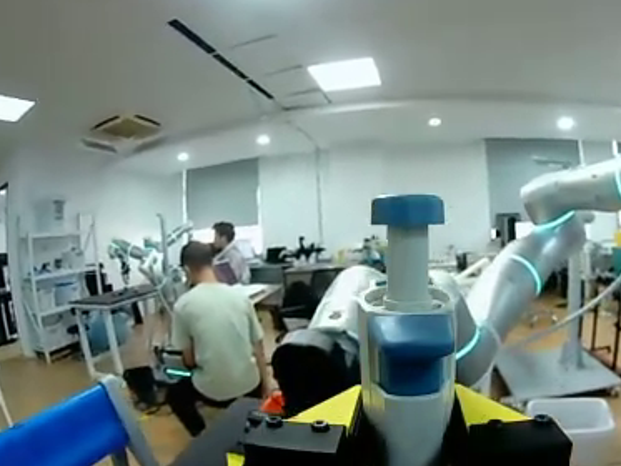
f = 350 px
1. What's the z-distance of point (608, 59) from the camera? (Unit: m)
2.01
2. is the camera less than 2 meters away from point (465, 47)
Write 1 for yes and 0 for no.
0
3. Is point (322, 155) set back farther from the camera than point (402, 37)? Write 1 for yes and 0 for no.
1
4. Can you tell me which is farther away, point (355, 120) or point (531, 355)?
point (355, 120)
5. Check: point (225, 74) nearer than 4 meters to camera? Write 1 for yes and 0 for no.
1
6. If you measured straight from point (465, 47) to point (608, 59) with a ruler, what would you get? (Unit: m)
1.37
